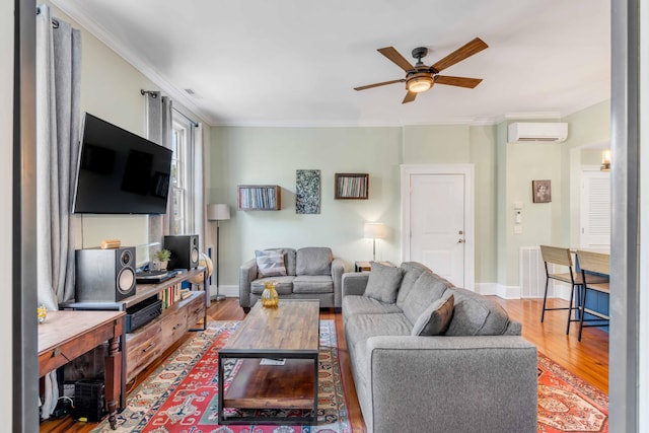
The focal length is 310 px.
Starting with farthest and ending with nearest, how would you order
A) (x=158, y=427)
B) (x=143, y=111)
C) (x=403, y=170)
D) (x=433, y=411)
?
1. (x=403, y=170)
2. (x=143, y=111)
3. (x=158, y=427)
4. (x=433, y=411)

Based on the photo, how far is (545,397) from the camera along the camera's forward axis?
222 cm

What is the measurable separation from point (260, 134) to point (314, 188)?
48.9 inches

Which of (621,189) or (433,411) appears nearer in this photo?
(621,189)

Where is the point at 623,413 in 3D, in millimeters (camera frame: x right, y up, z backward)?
(585, -386, -598)

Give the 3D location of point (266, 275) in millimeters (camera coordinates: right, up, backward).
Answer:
(-828, -836, -4336)

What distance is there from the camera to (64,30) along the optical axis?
6.71 ft

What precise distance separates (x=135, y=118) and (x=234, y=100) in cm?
135

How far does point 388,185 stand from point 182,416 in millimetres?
4017

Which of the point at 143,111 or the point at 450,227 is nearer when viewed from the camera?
the point at 143,111

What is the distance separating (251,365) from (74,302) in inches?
52.2

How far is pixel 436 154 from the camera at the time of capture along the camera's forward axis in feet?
16.0

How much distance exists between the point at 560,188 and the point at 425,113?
242 cm

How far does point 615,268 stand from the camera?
2.03 feet

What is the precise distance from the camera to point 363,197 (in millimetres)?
4859

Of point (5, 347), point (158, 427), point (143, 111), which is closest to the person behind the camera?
point (5, 347)

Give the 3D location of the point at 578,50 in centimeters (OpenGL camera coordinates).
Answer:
(237, 155, -284)

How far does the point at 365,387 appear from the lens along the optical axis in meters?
1.73

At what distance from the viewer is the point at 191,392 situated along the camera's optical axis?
228 cm

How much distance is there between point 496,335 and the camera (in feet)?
5.69

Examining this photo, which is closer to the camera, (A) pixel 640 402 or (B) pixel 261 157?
(A) pixel 640 402

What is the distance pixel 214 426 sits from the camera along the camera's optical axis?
1.92 meters

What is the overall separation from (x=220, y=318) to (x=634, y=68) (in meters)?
4.15
